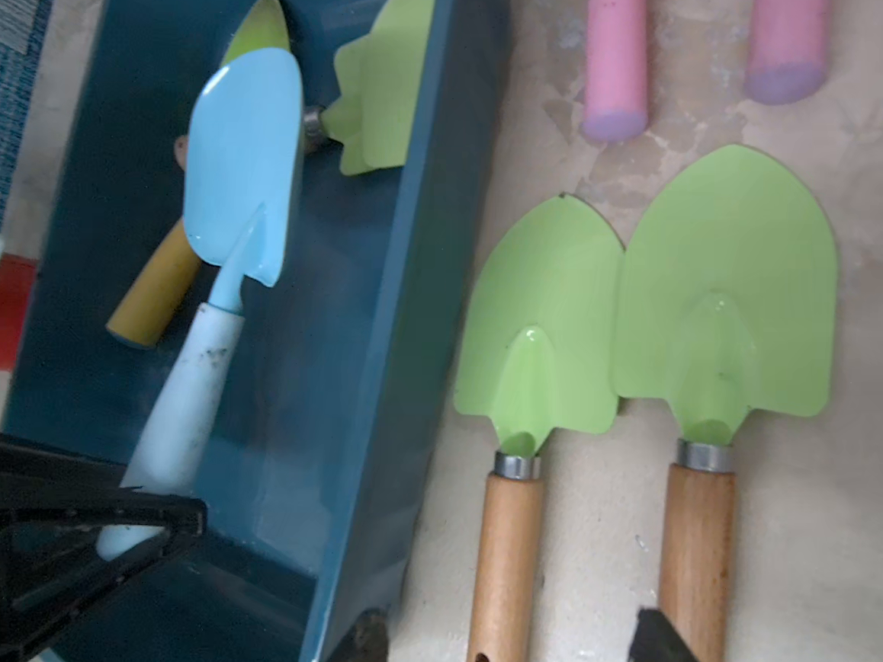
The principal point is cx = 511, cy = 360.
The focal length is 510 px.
Please state where the green shovel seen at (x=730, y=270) is relative to the camera as three numbers (x, y, z) in centimetres, using axes x right, y down, z forward.
=> (8.2, -3.0, 19.1)
Give the yellow handle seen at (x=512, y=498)'s coordinates in the camera frame, in centimetres, with axes x right, y down, z forward.
=> (0.0, 5.0, 19.5)
